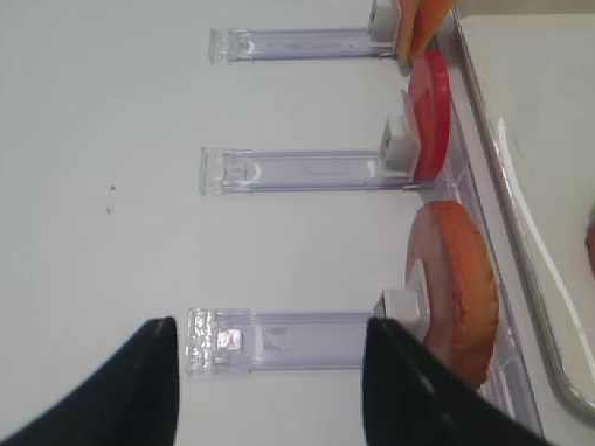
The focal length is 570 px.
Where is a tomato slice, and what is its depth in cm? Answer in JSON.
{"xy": [430, 81], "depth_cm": 34.3}
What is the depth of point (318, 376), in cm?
31.8
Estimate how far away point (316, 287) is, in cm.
35.1
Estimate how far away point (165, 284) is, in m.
0.354
